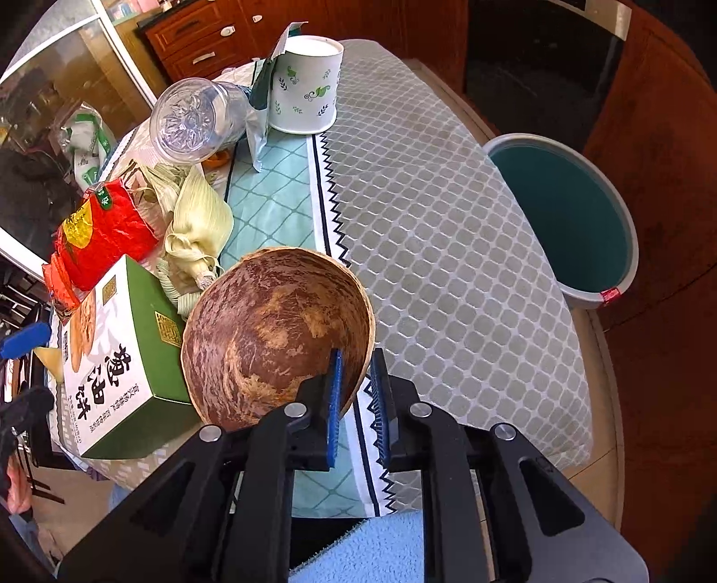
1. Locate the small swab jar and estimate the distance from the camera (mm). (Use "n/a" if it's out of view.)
n/a
2. What's the depth to the spot at pixel (270, 222)?
190 millimetres
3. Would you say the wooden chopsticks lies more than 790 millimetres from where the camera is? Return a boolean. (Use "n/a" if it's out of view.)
n/a
4. Which of the spot at pixel (415, 60) and the bin is at the front, depth-wise? (Use "n/a" if it's out of view.)
The bin
5. Estimate depth: the spot at pixel (374, 493).
115 millimetres
